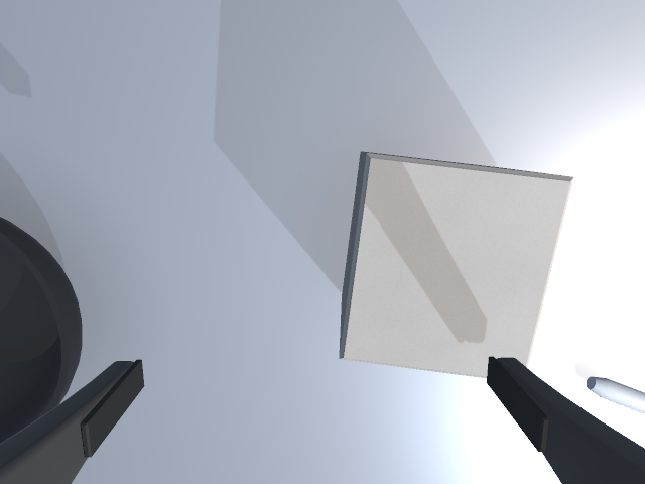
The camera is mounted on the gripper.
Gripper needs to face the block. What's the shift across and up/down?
The alignment correction needed for the block in the gripper frame is 4.2cm right and 3.2cm up.
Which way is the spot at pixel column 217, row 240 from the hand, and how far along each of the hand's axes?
Relative to the gripper's fingertips, the spot at pixel column 217, row 240 is positioned 4.8cm left, 2.5cm up and 8.2cm forward.
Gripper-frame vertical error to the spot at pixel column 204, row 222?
In the gripper's frame, the spot at pixel column 204, row 222 sits relative to its pointing line, up or down, at 3.4cm up.
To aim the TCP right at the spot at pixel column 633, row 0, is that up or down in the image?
Per the wrist feed, pointing the jaws at the spot at pixel column 633, row 0 needs a move up.
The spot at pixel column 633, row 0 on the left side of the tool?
no
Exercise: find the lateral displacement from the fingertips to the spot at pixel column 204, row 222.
The side offset from the fingertips to the spot at pixel column 204, row 222 works out to 5.4cm left.
